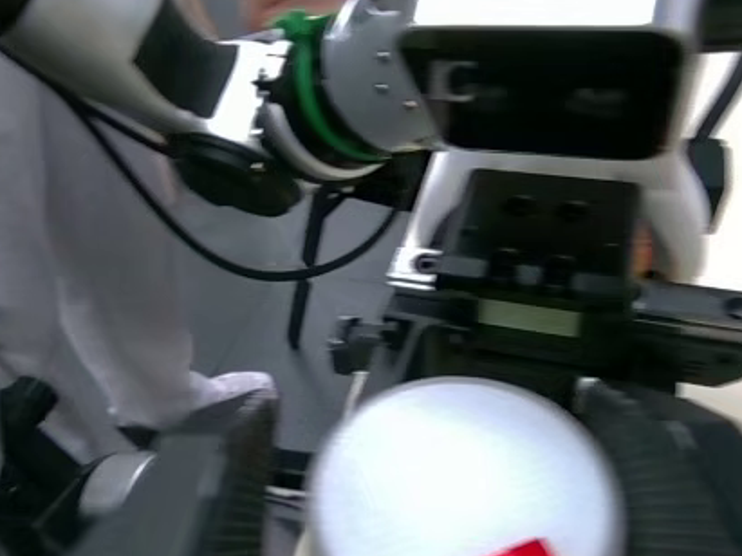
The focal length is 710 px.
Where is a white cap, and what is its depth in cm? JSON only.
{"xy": [468, 517], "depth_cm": 8.2}
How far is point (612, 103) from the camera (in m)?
0.11
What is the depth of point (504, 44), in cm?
10.1
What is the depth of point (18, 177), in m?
0.71
